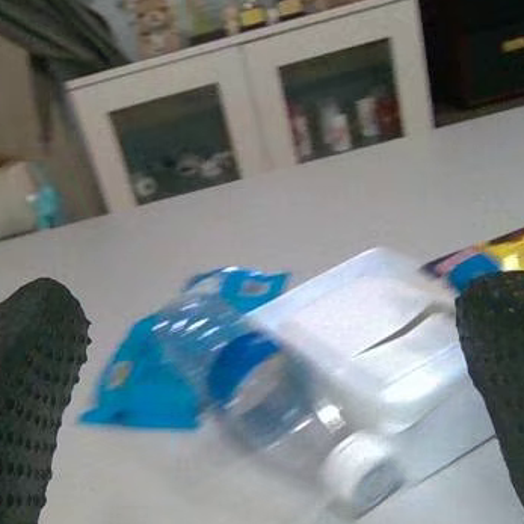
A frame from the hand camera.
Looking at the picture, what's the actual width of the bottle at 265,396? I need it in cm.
5.1 centimeters

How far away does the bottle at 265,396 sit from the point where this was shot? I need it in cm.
29.0 centimeters

